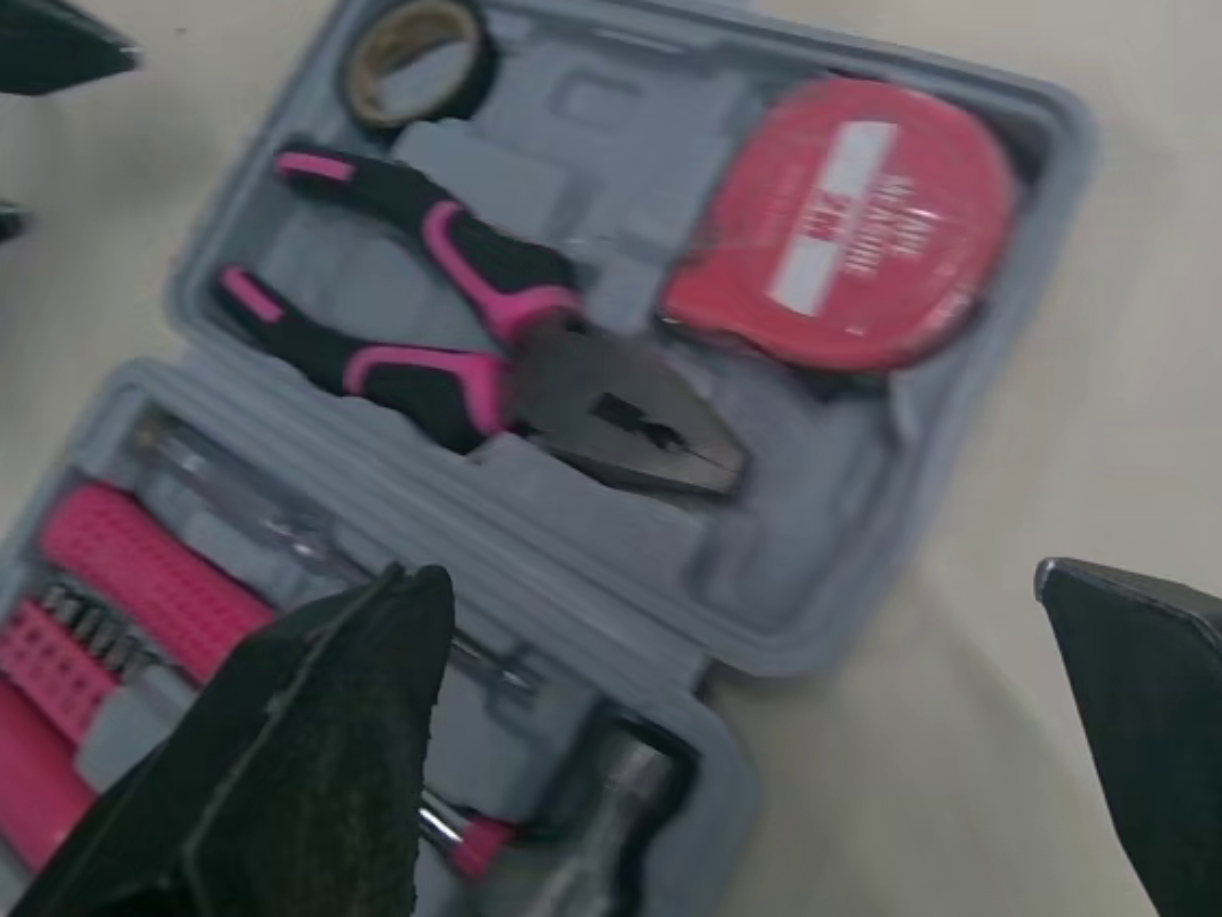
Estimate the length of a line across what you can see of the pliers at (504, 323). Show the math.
Real size ≈ 5.1 cm
Edges: (445, 446), (542, 248)
Size in pixels = √((542 − 445)² + (446 − 248)²) = 220 px
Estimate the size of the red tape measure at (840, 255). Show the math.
Real size ≈ 6.2 cm
Edges: (788, 360), (921, 94)
Size in pixels = √((921 − 788)² + (360 − 94)²) = 297 px
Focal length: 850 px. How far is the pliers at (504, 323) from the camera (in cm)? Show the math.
Depth = focal length × real size / size in pixels = 850 × 5.1 / 220 = 19.7 cm
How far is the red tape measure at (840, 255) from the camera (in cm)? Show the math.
Depth = focal length × real size / size in pixels = 850 × 6.2 / 297 = 17.7 cm
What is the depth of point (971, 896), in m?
0.145
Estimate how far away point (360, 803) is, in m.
0.070
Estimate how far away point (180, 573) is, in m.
0.197
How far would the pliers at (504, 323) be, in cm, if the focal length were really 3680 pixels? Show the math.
Depth = focal length × real size / size in pixels = 3680 × 5.1 / 220 = 85.3 cm
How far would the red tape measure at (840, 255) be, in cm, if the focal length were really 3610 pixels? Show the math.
Depth = focal length × real size / size in pixels = 3610 × 6.2 / 297 = 75.4 cm
